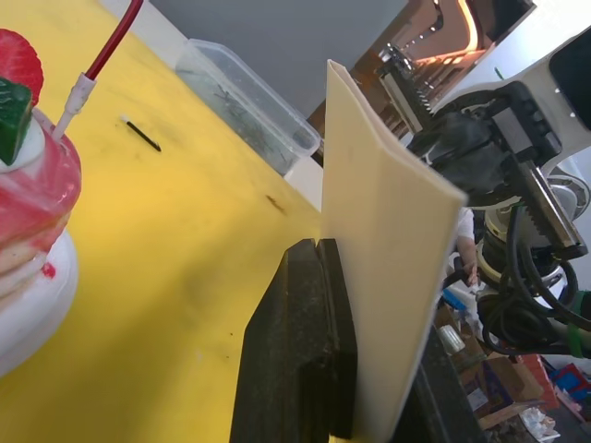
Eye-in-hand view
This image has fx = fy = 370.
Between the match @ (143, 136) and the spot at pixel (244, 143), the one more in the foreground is the match @ (143, 136).
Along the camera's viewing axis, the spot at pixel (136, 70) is 37.8 cm out.
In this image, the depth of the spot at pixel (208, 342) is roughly 20.4 cm.
